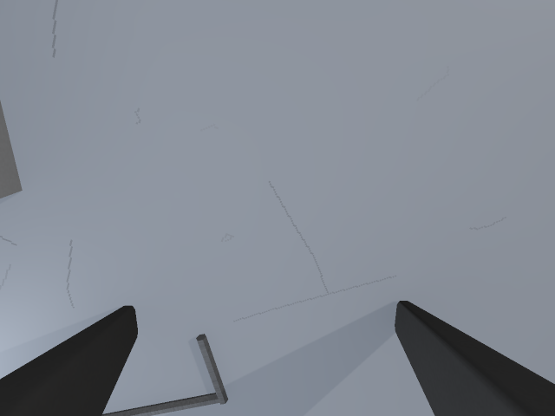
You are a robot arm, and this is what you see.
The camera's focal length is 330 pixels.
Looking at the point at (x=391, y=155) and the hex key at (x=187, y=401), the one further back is the hex key at (x=187, y=401).
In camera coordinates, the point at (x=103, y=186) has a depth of three inches.
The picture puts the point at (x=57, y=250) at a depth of four inches.
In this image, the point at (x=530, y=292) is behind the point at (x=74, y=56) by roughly one inch.
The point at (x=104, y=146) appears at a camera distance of three inches.
